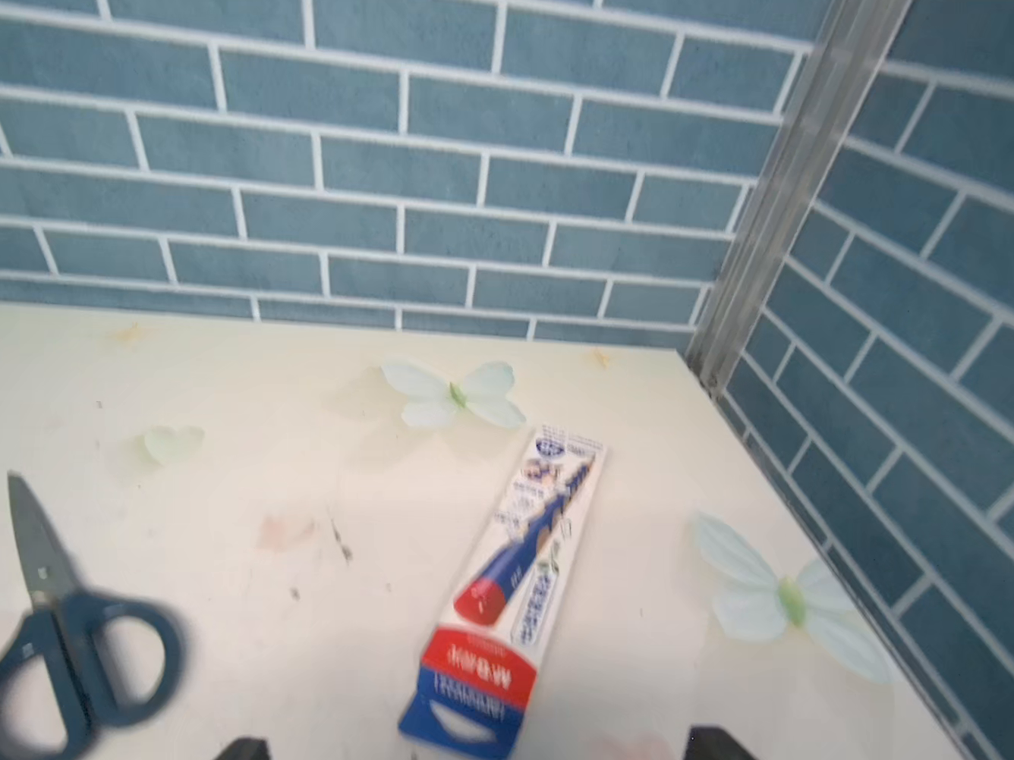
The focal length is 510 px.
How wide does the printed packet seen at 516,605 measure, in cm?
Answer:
4.7 cm wide.
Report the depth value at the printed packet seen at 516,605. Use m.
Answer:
It's 0.227 m away.
